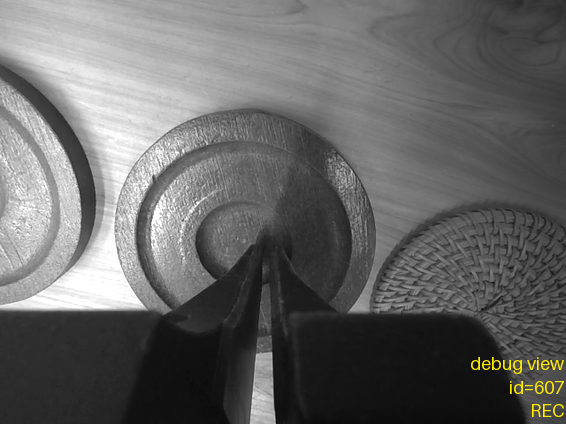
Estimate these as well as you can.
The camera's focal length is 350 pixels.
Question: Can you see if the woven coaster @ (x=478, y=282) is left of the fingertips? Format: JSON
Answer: {"result": false}

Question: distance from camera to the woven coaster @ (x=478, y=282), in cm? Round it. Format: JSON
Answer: {"result_cm": 16}

